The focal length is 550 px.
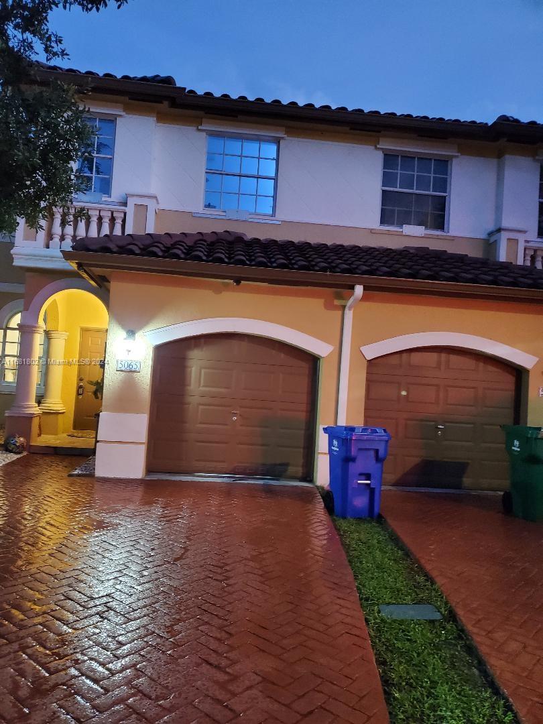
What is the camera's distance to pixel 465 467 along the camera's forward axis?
9.45 metres

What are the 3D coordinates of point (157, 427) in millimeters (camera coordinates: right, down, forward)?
(-1904, 1089, 9141)

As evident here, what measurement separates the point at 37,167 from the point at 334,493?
5370mm

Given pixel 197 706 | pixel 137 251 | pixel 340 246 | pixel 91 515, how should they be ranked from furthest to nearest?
pixel 340 246 → pixel 137 251 → pixel 91 515 → pixel 197 706

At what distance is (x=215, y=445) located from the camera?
9188 mm

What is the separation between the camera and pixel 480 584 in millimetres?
5133

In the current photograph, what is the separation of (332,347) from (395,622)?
519 centimetres

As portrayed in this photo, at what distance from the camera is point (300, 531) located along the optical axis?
6.53 metres

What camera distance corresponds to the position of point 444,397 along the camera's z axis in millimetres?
9453

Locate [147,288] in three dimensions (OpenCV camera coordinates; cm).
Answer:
(-202, -119, 891)

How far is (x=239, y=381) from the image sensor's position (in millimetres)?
9273

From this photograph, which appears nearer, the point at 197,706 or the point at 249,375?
the point at 197,706

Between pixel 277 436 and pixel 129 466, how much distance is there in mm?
2464

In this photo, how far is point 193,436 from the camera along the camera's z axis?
9.17m

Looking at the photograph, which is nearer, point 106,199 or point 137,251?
point 137,251

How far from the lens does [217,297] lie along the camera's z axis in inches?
356

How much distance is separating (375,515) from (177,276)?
474 cm

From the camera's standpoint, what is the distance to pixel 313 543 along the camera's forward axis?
20.2ft

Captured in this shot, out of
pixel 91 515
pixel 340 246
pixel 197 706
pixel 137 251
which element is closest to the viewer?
pixel 197 706

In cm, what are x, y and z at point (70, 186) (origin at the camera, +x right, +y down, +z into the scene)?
(-224, -195, 611)

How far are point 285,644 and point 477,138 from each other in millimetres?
11547

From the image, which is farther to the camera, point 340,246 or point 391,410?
point 340,246

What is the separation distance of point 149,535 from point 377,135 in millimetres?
9789
